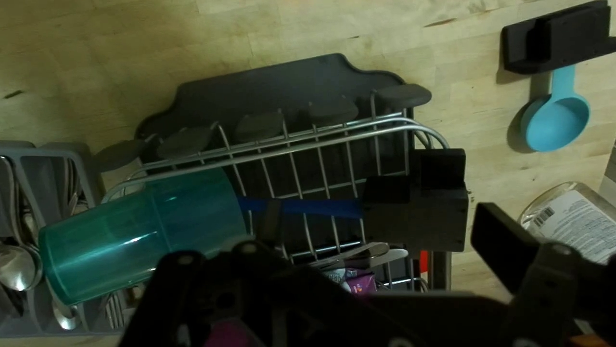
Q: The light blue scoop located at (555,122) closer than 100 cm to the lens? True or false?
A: True
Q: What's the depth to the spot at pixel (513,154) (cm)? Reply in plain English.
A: Looks like 46.4 cm.
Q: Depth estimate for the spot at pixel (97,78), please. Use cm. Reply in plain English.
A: About 36.8 cm from the camera.
